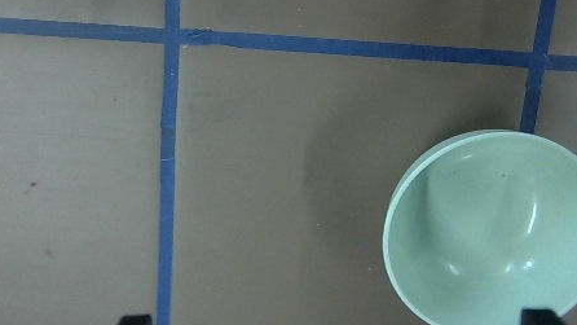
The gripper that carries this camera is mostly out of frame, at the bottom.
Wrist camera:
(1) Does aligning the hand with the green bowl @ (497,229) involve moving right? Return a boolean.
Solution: true
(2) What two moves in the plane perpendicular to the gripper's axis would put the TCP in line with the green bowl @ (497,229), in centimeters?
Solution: right by 13 centimeters, then down by 5 centimeters
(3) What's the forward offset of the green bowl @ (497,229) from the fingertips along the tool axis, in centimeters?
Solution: approximately 25 centimeters
